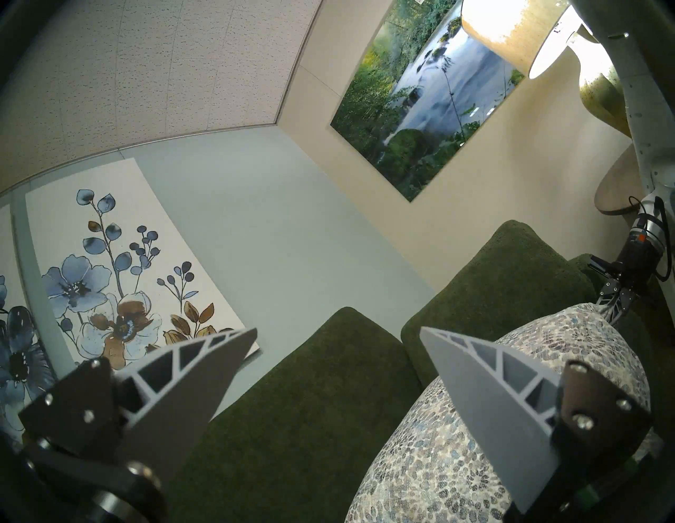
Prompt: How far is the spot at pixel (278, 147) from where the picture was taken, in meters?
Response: From the viewpoint of this photo, the spot at pixel (278, 147) is 1.894 meters away.

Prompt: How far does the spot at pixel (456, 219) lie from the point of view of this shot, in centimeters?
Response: Seen from the camera, the spot at pixel (456, 219) lies at a depth of 152.1 centimeters.

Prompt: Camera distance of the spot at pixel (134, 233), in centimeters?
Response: The spot at pixel (134, 233) appears at a camera distance of 102.8 centimeters.

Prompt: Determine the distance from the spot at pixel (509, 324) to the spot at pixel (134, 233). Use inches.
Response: The vector from the spot at pixel (509, 324) to the spot at pixel (134, 233) has a length of 54.6 inches.

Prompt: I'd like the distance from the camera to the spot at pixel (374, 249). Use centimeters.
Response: The depth of the spot at pixel (374, 249) is 177.1 centimeters.

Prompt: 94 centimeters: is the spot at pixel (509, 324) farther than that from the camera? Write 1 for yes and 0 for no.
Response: 0

